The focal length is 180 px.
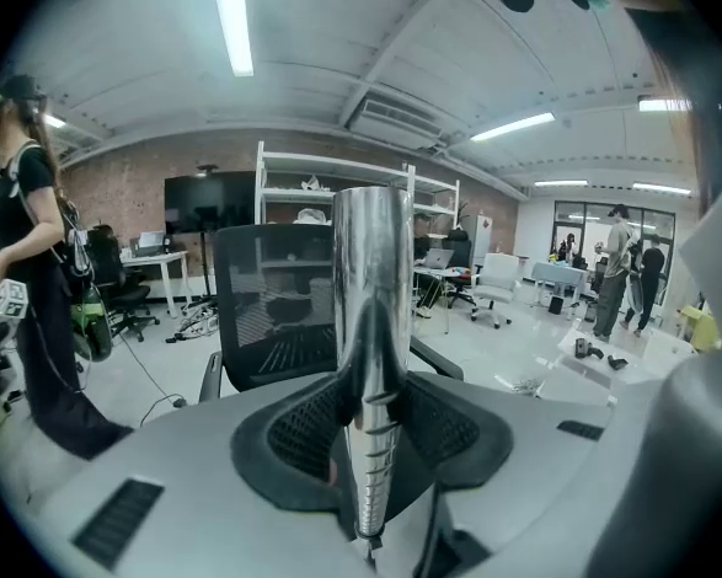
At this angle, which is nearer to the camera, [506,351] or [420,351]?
[420,351]

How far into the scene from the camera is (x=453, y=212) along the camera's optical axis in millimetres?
2877

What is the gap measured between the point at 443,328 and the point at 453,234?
66.70 inches

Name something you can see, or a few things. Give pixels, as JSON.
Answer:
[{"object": "wand", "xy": [373, 328]}]

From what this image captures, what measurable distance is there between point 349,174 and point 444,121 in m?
1.83

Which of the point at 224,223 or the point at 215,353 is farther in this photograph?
the point at 224,223

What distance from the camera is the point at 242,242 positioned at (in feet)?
1.59

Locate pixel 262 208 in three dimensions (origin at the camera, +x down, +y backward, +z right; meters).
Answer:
(-1.099, -2.303, -1.363)

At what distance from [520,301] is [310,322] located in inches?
157.04

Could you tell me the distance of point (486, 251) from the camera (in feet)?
11.73

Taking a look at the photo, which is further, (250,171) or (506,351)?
(250,171)

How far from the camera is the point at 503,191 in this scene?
415.0cm

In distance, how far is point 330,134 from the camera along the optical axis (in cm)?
246.6

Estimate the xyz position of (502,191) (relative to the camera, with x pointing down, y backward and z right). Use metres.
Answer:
(-2.813, -4.173, 4.047)

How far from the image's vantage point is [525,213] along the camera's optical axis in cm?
446.0

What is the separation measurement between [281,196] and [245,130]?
1.40 metres

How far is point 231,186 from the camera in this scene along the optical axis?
1887 millimetres

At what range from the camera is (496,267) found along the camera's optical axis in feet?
7.36
